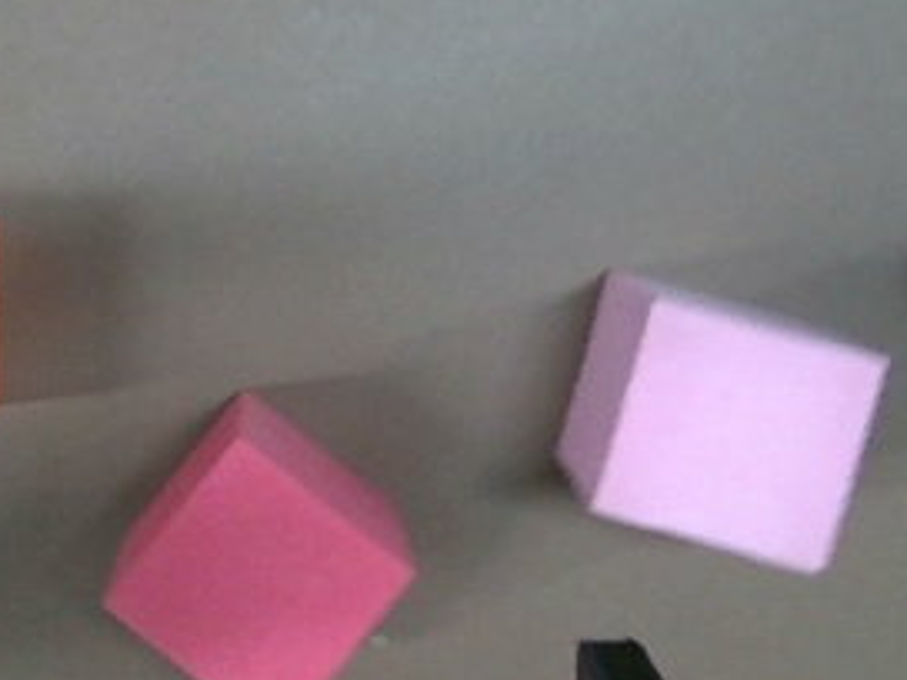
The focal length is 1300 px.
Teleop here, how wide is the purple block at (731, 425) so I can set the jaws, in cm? 7.6
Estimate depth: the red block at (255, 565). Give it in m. 0.340
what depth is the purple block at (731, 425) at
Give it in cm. 33.4
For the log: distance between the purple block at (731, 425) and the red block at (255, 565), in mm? 130
